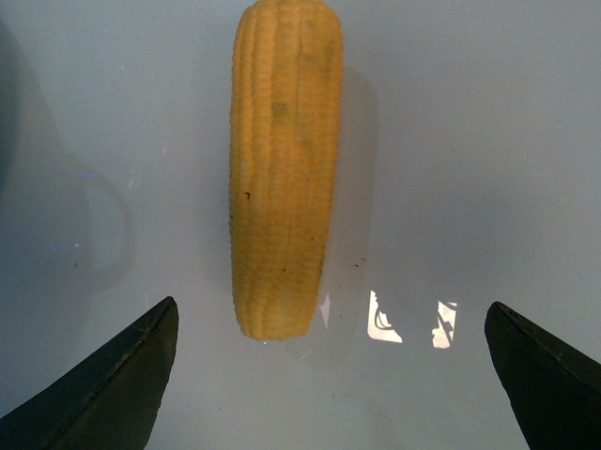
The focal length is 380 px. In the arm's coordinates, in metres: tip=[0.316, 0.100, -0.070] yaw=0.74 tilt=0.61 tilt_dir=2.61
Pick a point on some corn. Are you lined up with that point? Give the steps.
Corn: at (283, 169)
Spot straight below the gripper: (352, 282)
Offset right in the image ≈ -0.026 m
Offset up in the image ≈ 0.049 m
Image right, in the arm's axes = (cos(yaw), sin(yaw)) = (cos(0.74), sin(0.74)) = (0.738, 0.674)
Image up, in the arm's axes = (-sin(yaw), cos(yaw)) = (-0.674, 0.738)
Move = offset right · image right + offset up · image up = -0.026 · (0.738, 0.674) + 0.049 · (-0.674, 0.738) = (-0.052, 0.019) m
New position = tip + move = (0.316, 0.100) + (-0.052, 0.019) = (0.264, 0.119) m
Length of the move = √((-0.052)² + 0.019²) = 0.055 m
Lined up (within 0.02 m)? 0.055 ≥ 0.02, so no
